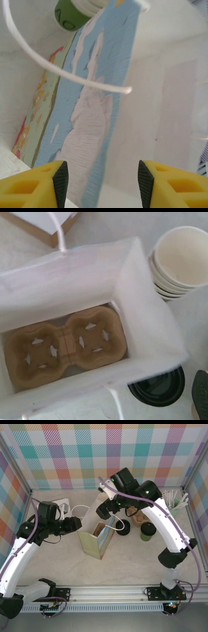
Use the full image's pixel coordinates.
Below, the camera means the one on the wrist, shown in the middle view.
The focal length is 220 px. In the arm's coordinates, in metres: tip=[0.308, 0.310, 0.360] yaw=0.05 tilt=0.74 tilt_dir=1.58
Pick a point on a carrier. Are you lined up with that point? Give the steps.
Carrier: at (65, 346)
Spot straight below the gripper: (74, 368)
Gap right in the picture ≈ -0.017 m
Gap up in the picture ≈ 0.037 m
Picture right, in the arm's axes = (cos(yaw), sin(yaw)) = (cos(0.05), sin(0.05)) = (0.999, 0.050)
Picture up, in the arm's axes = (-sin(yaw), cos(yaw)) = (-0.050, 0.999)
Move = gap right · picture right + gap up · picture up = -0.017 · (0.999, 0.050) + 0.037 · (-0.050, 0.999) = (-0.019, 0.036) m
New position = tip + move = (0.308, 0.310) + (-0.019, 0.036) = (0.289, 0.346) m
Length of the move = √((-0.019)² + 0.036²) = 0.041 m
Lined up (within 0.02 m)? 0.041 ≥ 0.02, so no
